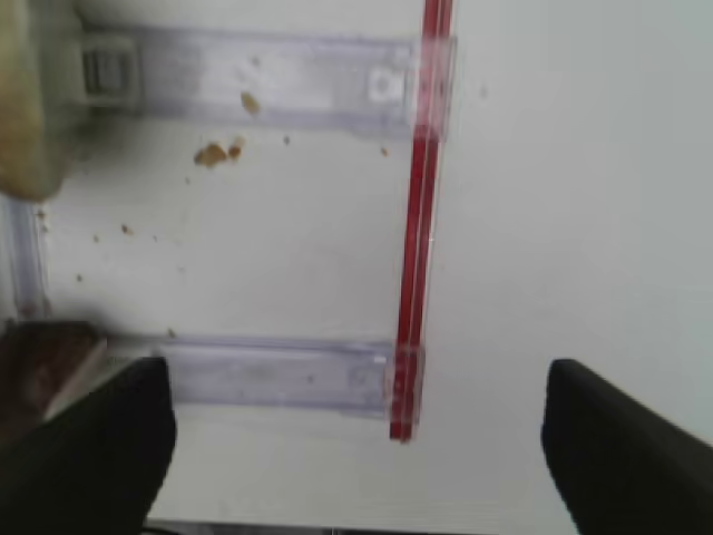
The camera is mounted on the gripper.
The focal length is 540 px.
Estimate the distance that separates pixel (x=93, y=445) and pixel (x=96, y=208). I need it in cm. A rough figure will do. 16 cm
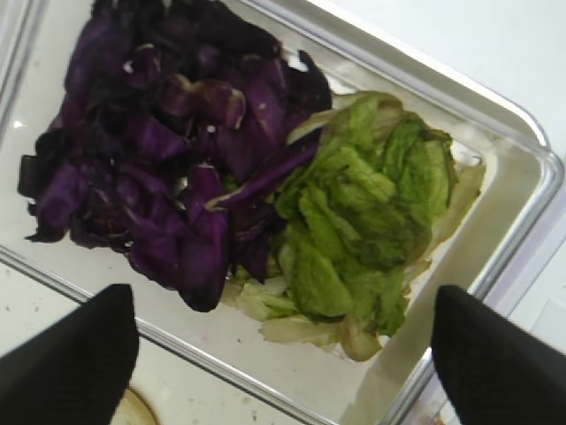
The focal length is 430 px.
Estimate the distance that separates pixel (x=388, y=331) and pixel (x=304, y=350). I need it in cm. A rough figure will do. 5 cm
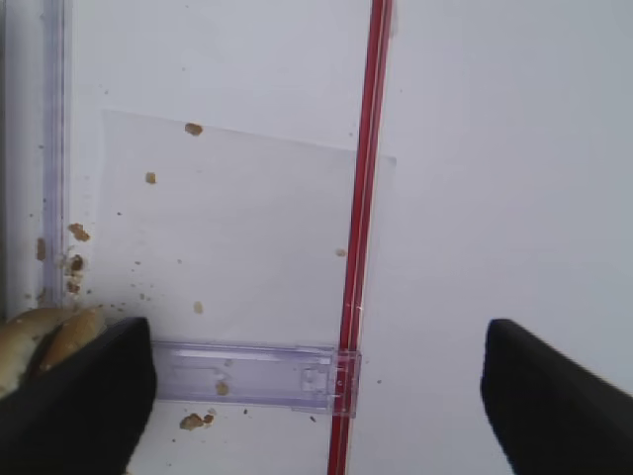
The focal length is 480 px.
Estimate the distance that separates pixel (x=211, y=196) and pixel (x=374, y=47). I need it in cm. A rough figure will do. 12 cm
